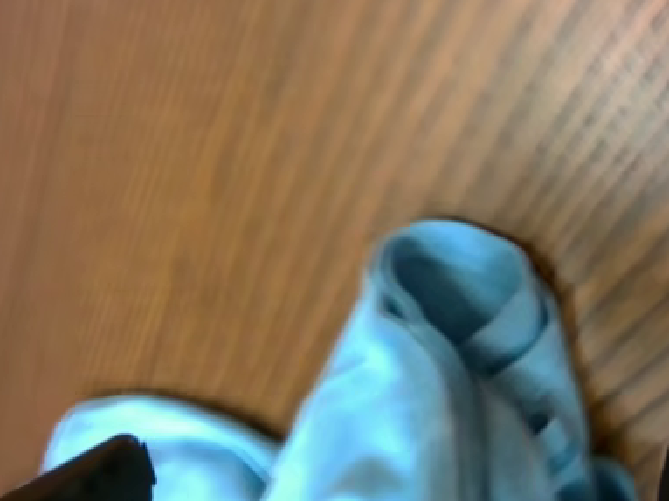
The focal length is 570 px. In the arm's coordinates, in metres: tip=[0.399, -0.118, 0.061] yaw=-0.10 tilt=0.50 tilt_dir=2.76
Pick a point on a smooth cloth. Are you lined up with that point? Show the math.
Smooth cloth: pixel (474, 489)
Spot straight below the gripper: (508, 345)
Error right in the image ≈ 0.001 m
Error up in the image ≈ -0.028 m
Image right, in the arm's axes = (cos(yaw), sin(yaw)) = (cos(-0.10), sin(-0.10)) = (0.995, -0.100)
Image up, in the arm's axes = (-sin(yaw), cos(yaw)) = (0.100, 0.995)
Move = error right · image right + error up · image up = 0.001 · (0.995, -0.100) + (-0.028) · (0.100, 0.995) = (-0.002, -0.028) m
Goal = tip + move = (0.399, -0.118) + (-0.002, -0.028) = (0.397, -0.146) m
Length of the move = √((-0.002)² + (-0.028)²) = 0.028 m
Lined up (within 0.02 m)? 0.028 ≥ 0.02, so no
